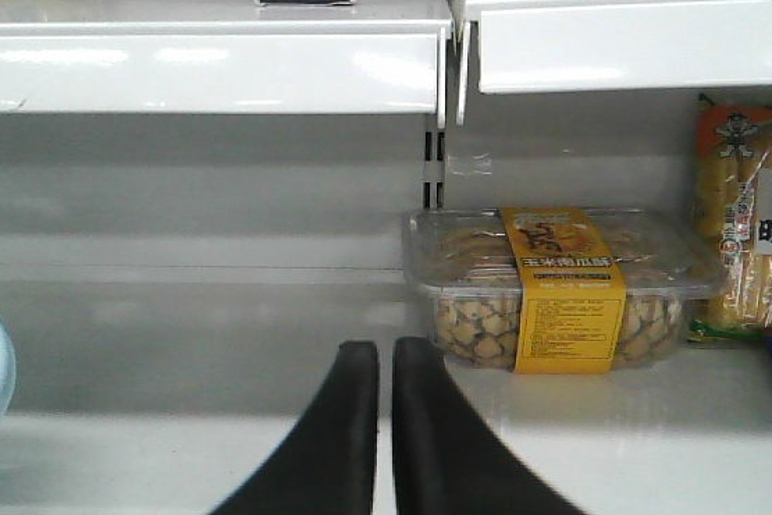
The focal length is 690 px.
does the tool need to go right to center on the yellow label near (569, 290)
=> yes
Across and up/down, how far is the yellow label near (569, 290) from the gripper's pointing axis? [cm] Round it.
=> Go 14 centimeters right and 16 centimeters down.
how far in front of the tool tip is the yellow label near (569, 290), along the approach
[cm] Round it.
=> 34 centimeters from the fingertips.
